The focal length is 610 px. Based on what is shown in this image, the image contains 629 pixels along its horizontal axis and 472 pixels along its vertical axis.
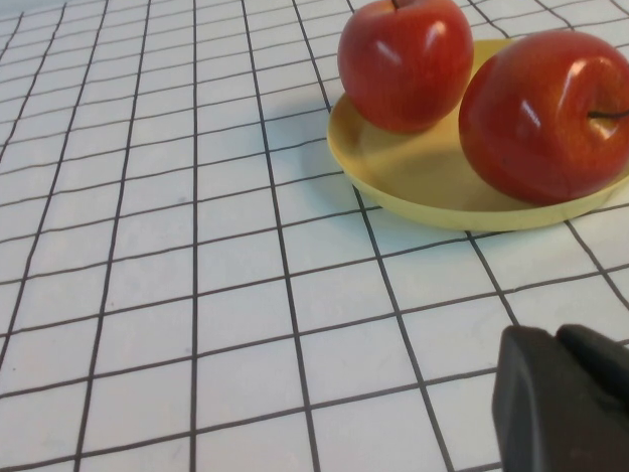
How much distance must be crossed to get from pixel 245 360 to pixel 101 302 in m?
0.091

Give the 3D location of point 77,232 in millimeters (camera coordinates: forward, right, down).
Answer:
(357, -138, -2)

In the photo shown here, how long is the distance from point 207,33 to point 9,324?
33.2 centimetres

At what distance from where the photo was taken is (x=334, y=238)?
319mm

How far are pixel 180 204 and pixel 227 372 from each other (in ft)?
0.431

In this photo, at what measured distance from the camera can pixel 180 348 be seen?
28.0cm

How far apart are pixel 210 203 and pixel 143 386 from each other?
0.412 feet

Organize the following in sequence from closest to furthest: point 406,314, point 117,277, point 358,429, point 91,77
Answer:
point 358,429 → point 406,314 → point 117,277 → point 91,77

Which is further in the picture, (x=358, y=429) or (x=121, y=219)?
(x=121, y=219)

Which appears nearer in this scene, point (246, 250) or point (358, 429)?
point (358, 429)

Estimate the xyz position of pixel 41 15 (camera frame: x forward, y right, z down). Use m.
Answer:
(0.650, -0.289, -0.234)

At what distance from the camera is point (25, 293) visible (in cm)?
32.5

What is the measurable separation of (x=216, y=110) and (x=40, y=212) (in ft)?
0.457

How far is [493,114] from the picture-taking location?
283mm

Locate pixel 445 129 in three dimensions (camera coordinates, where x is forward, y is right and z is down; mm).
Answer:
(371, 79, -65)

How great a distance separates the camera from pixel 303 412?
0.245 m

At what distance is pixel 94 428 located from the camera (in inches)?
10.06

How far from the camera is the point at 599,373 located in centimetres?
9.2

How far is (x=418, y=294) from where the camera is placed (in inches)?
11.08

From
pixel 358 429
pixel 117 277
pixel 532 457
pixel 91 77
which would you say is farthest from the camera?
pixel 91 77

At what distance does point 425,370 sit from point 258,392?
0.070 metres

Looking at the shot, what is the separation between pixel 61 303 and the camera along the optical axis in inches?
12.41

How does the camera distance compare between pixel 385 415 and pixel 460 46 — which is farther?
pixel 460 46
